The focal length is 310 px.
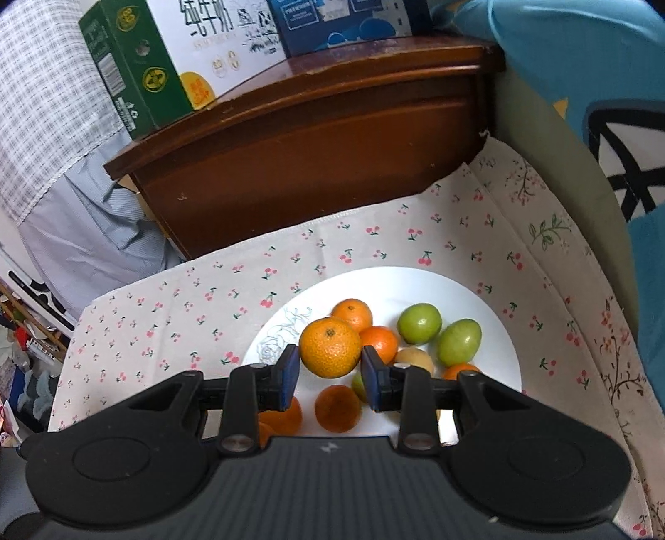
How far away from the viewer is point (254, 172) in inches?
13.42

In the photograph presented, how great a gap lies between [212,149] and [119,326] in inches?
10.06

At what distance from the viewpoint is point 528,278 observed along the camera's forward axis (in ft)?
0.670

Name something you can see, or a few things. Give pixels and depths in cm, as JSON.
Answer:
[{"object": "dark wooden cabinet", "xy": [315, 137], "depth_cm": 30.4}, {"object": "plate", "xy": [491, 315], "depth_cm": 20.3}, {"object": "blue box", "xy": [344, 20], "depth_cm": 35.8}, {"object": "green-and-white carton", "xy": [158, 62], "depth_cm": 22.5}]

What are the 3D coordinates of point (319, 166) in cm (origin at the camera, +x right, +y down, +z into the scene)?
(-1.1, -12.6, 33.1)

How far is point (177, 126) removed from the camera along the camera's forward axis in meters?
0.280

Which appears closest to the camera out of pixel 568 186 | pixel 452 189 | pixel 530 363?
pixel 568 186

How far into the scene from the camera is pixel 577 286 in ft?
0.504

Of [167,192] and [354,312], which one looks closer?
[354,312]

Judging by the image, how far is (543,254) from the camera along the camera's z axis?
0.189 meters

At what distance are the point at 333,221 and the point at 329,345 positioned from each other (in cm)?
22.1

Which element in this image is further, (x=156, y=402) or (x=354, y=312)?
(x=354, y=312)

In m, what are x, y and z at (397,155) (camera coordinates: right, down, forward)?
(0.075, -0.134, 0.311)

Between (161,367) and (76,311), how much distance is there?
0.530 meters

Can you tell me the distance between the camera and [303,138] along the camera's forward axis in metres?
0.305

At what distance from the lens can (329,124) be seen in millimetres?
291

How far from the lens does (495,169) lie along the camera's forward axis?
0.823 feet

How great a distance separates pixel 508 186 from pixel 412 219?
10.9cm
